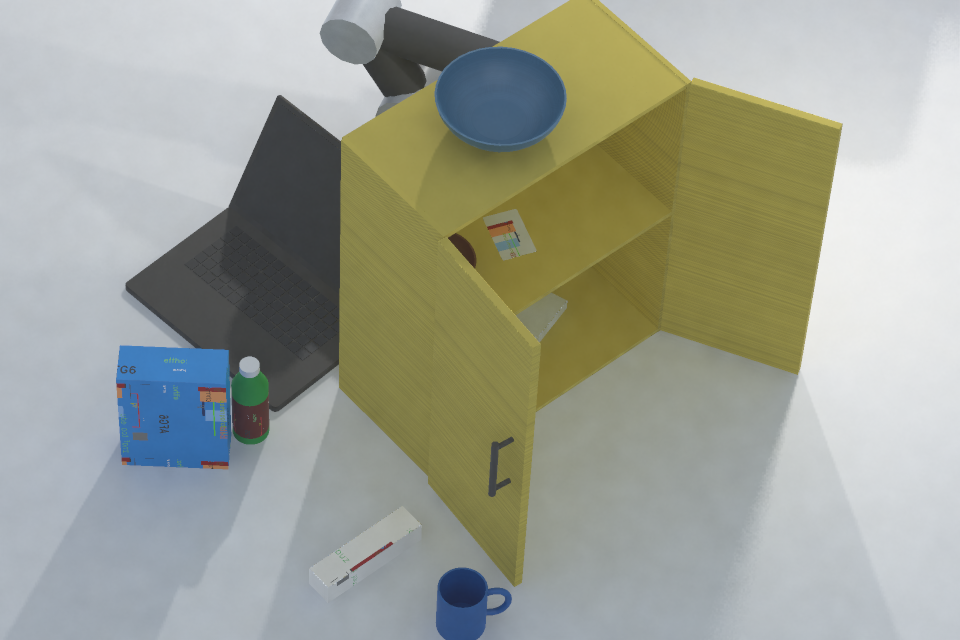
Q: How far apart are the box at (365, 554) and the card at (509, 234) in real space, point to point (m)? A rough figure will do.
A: 0.5
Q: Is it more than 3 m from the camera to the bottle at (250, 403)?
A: Yes.
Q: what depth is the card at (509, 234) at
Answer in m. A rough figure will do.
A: 5.4
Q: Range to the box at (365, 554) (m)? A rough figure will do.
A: 5.3
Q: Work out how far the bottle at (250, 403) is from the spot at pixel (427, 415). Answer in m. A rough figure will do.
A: 0.3
